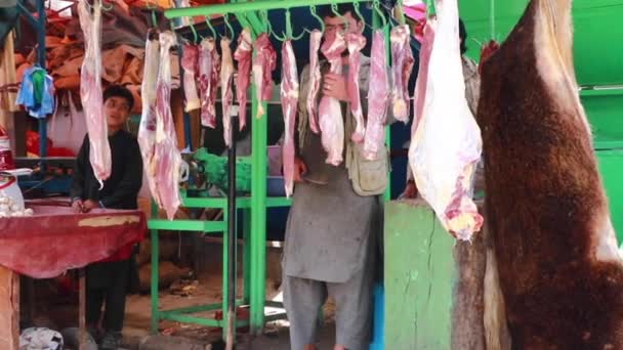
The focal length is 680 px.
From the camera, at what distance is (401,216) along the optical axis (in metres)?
3.30

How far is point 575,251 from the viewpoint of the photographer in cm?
274

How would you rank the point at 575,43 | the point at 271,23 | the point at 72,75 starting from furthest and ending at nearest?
1. the point at 72,75
2. the point at 271,23
3. the point at 575,43

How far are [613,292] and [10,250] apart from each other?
114 inches

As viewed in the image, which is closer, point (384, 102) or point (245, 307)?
point (384, 102)

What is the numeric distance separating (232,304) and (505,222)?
220 cm

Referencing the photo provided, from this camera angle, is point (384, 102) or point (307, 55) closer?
point (384, 102)

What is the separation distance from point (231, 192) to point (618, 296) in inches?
104

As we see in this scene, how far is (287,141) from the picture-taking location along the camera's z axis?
3.42 meters

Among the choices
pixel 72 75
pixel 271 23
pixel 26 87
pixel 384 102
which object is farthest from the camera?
pixel 72 75

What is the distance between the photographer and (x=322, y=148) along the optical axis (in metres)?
3.93

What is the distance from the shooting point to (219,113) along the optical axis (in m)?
7.14

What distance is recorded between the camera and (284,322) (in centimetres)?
580

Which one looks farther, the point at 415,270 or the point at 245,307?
the point at 245,307

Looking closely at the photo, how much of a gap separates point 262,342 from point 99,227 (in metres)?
1.59

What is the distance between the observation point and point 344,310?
387cm

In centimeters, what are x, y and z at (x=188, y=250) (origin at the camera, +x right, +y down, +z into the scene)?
(-146, 89, 797)

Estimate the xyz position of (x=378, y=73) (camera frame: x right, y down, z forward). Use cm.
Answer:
(31, -47, 314)

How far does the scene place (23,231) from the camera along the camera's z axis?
3547mm

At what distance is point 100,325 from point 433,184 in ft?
11.8

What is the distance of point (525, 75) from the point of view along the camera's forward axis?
9.01 feet

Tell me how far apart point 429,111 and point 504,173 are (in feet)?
2.26

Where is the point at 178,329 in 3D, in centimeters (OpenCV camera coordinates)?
(-112, 130, 569)
